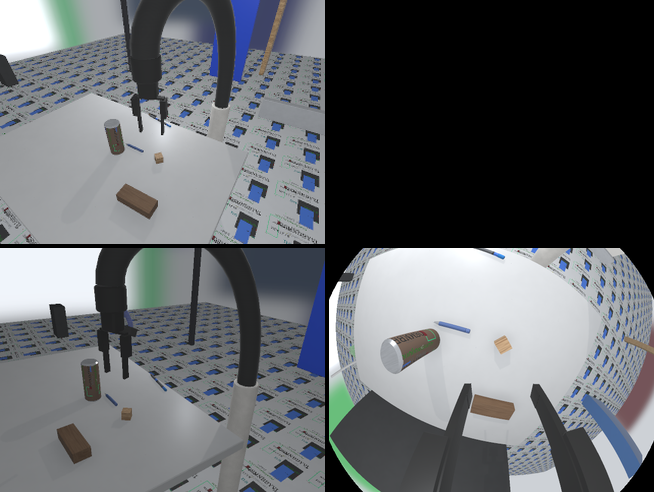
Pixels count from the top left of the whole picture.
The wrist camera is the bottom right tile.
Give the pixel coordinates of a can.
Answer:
[407,348]

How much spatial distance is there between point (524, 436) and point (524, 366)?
1.048ft

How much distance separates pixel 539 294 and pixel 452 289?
19.0cm

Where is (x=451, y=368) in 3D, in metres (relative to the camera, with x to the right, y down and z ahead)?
(-0.099, -0.004, 0.257)

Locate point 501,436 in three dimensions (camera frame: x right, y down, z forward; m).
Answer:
(0.037, 0.256, 0.375)

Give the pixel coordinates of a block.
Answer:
[502,344]

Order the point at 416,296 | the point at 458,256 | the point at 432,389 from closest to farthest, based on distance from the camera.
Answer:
the point at 458,256 < the point at 416,296 < the point at 432,389

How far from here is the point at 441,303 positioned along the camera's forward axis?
19.4 centimetres

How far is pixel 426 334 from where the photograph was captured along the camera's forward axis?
6.86 inches

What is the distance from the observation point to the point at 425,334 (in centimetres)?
17.2

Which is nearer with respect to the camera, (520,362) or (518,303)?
(518,303)

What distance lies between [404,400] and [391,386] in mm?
73

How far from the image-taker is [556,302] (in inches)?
7.42

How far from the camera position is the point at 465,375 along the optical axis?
0.873ft

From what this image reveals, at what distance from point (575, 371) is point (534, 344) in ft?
0.55

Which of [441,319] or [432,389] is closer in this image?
[441,319]

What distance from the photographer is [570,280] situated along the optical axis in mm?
632

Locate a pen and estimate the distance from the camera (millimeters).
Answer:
(453,326), 208 millimeters

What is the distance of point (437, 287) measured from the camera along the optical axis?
0.580 ft

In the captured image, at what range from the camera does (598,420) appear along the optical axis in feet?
2.81
